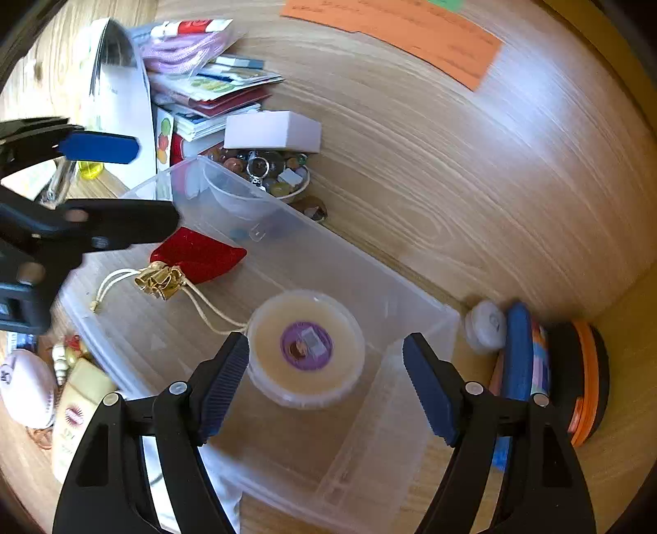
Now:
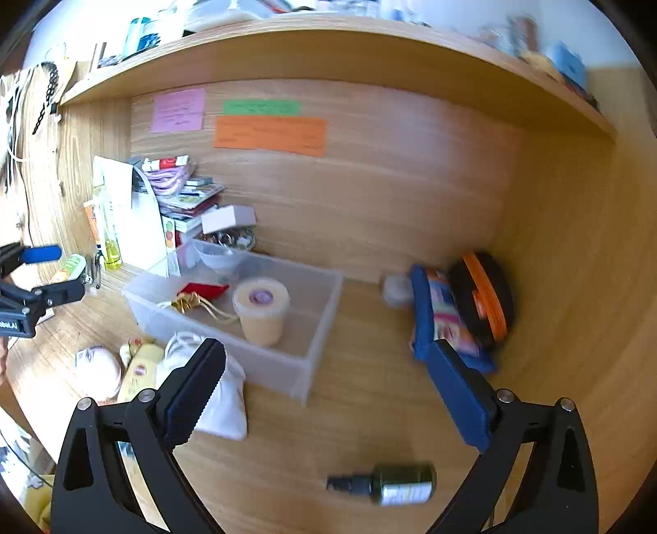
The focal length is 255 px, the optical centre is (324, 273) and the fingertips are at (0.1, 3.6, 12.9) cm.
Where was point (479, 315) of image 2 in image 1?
[570, 427]
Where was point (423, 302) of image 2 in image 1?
[519, 375]
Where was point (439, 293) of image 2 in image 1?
[540, 369]
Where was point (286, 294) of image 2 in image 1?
[360, 349]
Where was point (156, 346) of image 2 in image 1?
[95, 368]
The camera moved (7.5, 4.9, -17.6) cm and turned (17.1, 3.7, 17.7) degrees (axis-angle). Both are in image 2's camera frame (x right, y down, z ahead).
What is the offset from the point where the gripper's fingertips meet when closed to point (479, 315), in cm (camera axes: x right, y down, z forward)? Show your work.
Same point in image 1: (570, 427)
Lens distortion: too large to triangulate
Depth ≈ 27.1 cm
Right of the camera ≈ 19.3 cm
Down from the camera ≈ 5.3 cm
Offset = (right, down, depth) - fingertips = (19.3, 5.3, 27.1) - (0.1, 3.6, 12.9) = (19.2, 1.7, 14.2) cm
Between the fingers? no
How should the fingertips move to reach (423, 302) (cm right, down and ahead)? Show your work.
Same point in image 1: (519, 375)
Lens distortion: too large to triangulate
Depth ≈ 33.9 cm
Right of the camera ≈ 13.9 cm
Down from the camera ≈ 4.1 cm
Offset = (right, down, depth) - fingertips = (13.9, 4.1, 33.9) - (0.1, 3.6, 12.9) = (13.8, 0.5, 21.0) cm
Between the fingers? no
